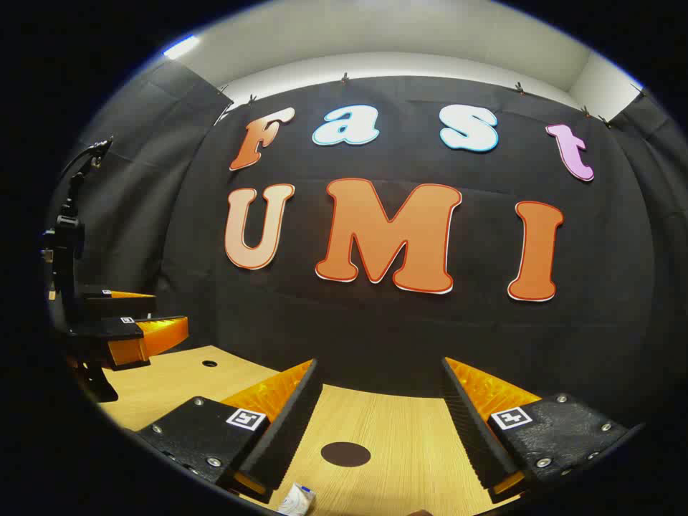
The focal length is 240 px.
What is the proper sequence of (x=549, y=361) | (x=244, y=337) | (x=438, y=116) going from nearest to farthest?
1. (x=549, y=361)
2. (x=438, y=116)
3. (x=244, y=337)

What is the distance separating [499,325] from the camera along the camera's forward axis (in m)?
0.41

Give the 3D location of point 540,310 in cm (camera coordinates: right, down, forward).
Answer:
(46.0, 14.2, 37.5)

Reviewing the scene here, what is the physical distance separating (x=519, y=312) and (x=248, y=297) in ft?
2.42

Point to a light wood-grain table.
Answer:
(405, 438)

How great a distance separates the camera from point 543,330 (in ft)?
1.20

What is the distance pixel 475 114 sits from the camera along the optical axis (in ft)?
1.52

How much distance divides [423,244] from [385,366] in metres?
0.35

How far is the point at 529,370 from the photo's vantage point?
1.212 feet

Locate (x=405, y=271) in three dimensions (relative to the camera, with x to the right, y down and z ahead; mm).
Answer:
(135, 33, 483)

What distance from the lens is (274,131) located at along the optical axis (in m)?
0.70

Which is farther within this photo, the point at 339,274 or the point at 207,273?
the point at 207,273

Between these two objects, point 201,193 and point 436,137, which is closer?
point 436,137

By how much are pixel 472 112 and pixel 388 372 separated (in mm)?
877

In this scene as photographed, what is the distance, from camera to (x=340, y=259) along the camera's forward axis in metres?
0.54

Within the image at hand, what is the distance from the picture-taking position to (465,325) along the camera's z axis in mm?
438

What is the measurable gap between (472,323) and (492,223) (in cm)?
26.8

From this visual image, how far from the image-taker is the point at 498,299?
41.5 cm
